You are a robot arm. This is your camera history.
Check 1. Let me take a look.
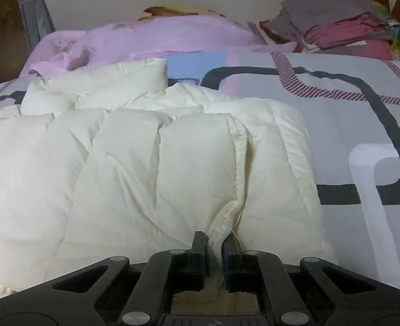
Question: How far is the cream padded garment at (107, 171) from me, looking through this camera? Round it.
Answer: 0.16 m

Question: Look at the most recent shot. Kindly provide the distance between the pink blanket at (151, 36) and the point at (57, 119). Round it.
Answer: 0.52 m

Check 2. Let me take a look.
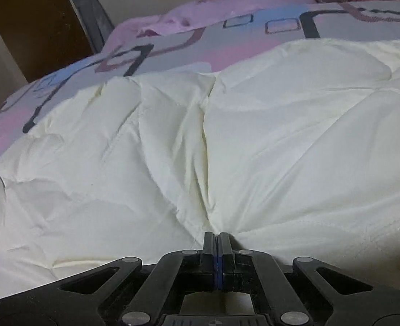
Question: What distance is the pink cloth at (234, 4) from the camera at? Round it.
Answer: 0.74 m

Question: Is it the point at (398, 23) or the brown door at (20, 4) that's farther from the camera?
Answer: The brown door at (20, 4)

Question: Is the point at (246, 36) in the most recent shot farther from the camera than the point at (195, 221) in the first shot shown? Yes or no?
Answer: Yes

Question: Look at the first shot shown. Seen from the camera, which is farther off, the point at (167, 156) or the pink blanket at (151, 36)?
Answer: The pink blanket at (151, 36)

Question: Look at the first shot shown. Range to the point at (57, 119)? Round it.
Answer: 0.19 m

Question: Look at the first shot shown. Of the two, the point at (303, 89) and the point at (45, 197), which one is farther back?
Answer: The point at (303, 89)

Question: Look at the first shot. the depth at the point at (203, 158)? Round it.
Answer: 0.15 m

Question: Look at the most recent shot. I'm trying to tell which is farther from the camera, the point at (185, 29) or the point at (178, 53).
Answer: The point at (185, 29)

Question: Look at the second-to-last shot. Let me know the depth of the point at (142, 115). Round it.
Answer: 0.19 m

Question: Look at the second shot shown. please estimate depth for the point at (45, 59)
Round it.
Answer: 2.03 m

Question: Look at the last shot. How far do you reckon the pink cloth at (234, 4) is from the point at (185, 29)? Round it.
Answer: 0.27 m

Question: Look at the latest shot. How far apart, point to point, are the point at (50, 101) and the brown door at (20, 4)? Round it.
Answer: 2.03 m

